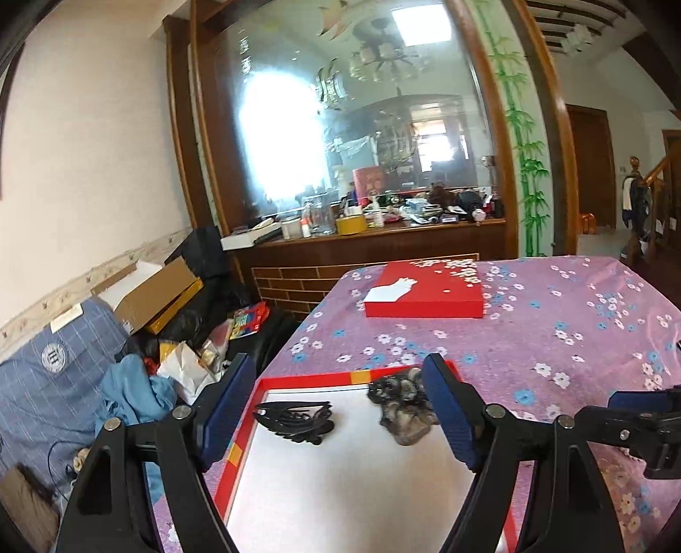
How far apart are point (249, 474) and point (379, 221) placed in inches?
33.14

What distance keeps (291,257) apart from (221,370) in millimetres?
528

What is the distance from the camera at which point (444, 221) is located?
80.8 cm

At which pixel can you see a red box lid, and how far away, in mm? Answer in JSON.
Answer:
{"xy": [424, 293], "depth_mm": 503}

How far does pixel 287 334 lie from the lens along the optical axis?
108.3 cm

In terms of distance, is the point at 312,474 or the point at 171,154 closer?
the point at 312,474

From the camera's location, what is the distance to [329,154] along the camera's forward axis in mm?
1068

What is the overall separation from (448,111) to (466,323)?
81.9 cm

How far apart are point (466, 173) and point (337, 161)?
0.53m

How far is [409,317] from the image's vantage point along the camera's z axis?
1.614 ft

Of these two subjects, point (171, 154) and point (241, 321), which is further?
point (171, 154)

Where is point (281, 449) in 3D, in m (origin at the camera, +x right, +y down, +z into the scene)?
(-0.068, 0.197, 0.253)

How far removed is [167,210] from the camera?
4.437ft

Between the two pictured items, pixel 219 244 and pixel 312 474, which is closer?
pixel 312 474

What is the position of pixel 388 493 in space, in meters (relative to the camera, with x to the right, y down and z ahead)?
(0.045, 0.201, 0.184)

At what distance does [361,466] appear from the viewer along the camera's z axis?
0.22 metres

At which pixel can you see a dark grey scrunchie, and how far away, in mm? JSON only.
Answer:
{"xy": [402, 405], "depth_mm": 247}

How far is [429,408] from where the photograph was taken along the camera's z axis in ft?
0.81

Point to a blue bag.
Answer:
[46,377]

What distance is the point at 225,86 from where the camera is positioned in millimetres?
1063
